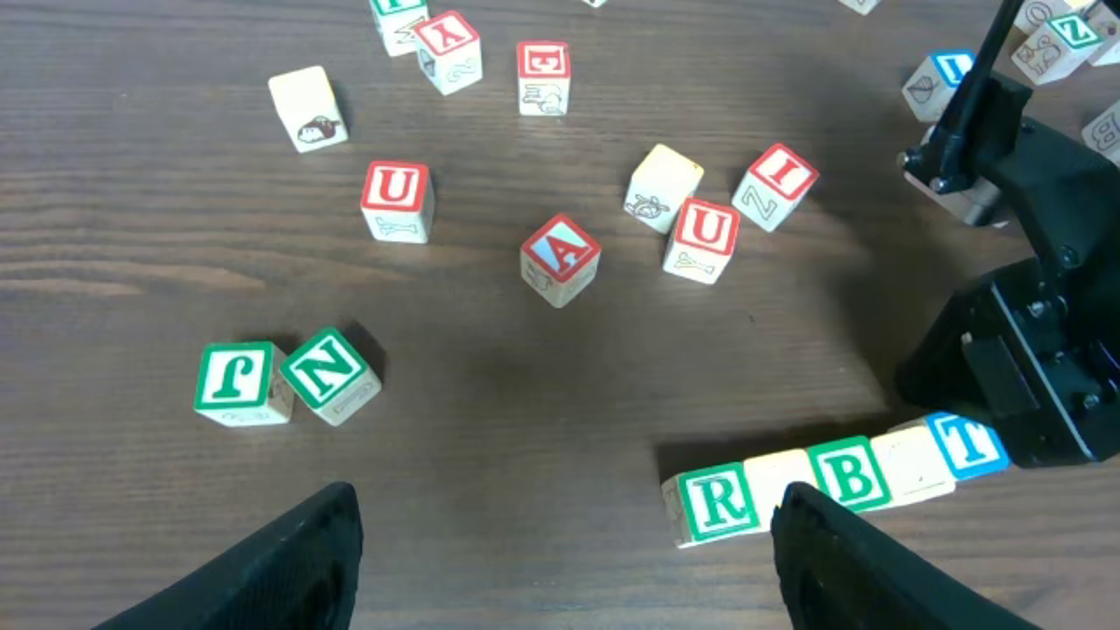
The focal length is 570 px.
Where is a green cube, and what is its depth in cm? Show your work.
Location: (336, 384)
Edge pixels: (303, 344), (357, 409)
Size in the image = sqrt((357 - 303)**2 + (409 - 344)**2) = 85 px
True size ~ 3.8 cm
Depth = focal length * true size / size in the image = 570 * 3.8 / 85 = 25.5 cm
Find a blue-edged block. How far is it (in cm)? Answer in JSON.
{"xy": [970, 445], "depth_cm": 25.3}
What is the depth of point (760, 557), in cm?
25.7
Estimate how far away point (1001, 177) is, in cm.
19.9
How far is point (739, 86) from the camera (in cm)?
37.5
